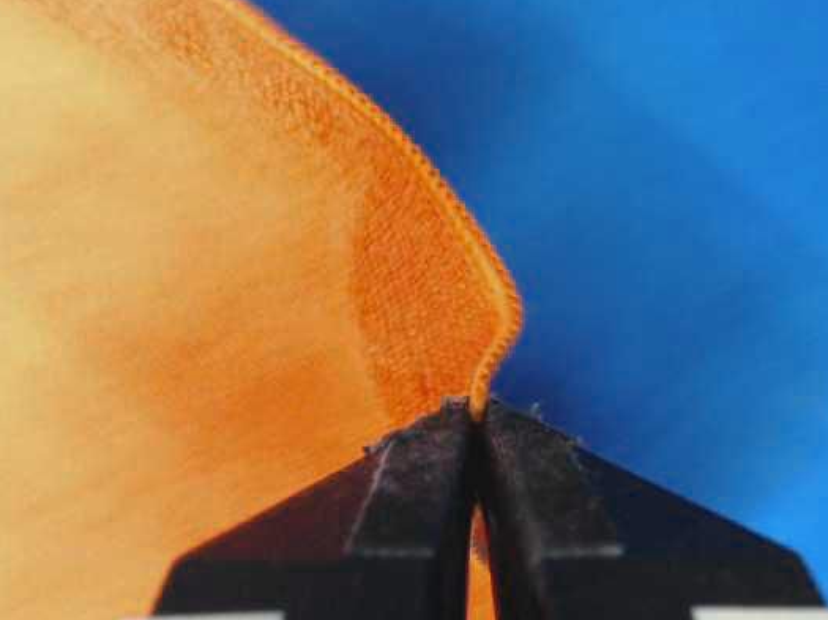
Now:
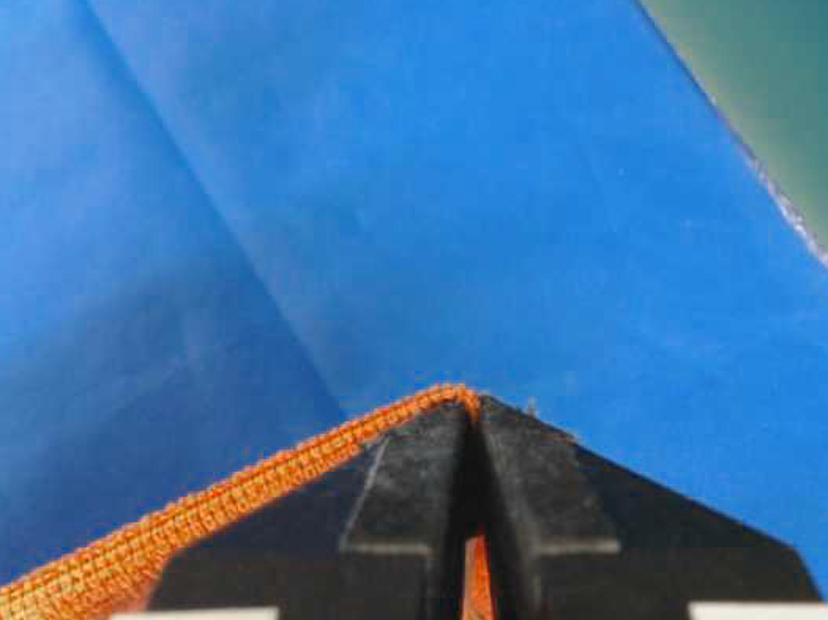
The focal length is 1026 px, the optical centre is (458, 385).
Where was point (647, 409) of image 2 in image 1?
out of view
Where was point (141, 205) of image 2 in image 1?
out of view
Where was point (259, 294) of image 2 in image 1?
out of view
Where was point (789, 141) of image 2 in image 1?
out of view
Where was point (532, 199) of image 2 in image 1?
out of view
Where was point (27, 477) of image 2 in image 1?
out of view
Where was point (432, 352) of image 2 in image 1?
out of view
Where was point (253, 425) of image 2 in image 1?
out of view
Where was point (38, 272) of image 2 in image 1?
out of view
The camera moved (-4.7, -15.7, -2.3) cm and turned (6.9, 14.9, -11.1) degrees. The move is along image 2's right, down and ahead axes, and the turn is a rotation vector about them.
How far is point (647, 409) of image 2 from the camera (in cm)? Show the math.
Same point in image 1: out of view, so can't triangulate
Depth by eye: about 33.0 cm
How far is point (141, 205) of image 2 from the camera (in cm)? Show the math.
Same point in image 1: out of view, so can't triangulate
Depth by eye: about 34.9 cm
